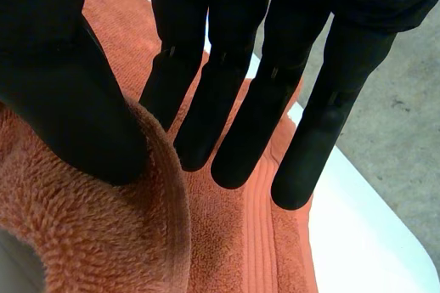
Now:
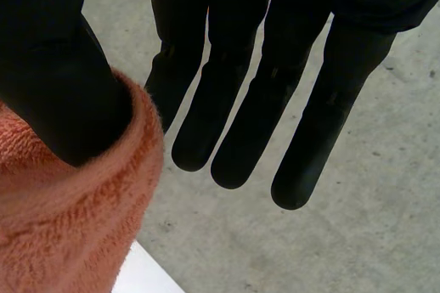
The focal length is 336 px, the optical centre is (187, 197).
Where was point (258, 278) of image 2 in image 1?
[416, 92]
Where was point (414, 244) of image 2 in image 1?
out of view
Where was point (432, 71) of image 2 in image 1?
out of view
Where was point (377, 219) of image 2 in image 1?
out of view
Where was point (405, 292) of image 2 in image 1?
out of view
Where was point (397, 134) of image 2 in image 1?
out of view
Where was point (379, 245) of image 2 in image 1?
out of view
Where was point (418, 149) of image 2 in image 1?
out of view
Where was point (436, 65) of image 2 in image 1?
out of view
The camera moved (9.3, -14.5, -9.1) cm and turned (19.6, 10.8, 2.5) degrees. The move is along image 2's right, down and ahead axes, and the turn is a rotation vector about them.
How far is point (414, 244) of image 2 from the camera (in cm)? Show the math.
Match in image 1: out of view, so can't triangulate
Depth ≈ 57.2 cm
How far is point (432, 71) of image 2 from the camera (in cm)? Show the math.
Match in image 1: out of view, so can't triangulate
Depth ≈ 54.1 cm
